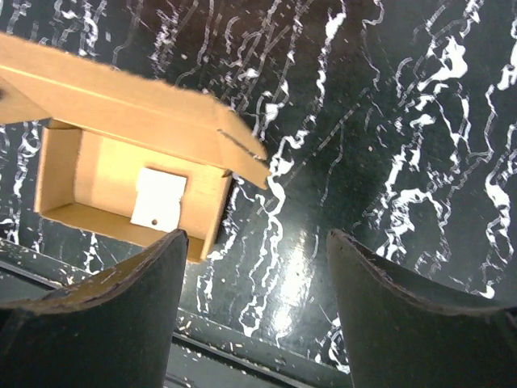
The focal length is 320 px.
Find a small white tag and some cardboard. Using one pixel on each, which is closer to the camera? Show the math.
Small white tag: at (157, 210), depth ≈ 36.2 cm
Cardboard: at (119, 123), depth ≈ 25.0 cm
Comparison: 25.0 < 36.2
Closer: cardboard
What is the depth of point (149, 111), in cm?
20.5
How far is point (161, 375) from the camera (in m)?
0.11
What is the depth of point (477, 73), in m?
0.31
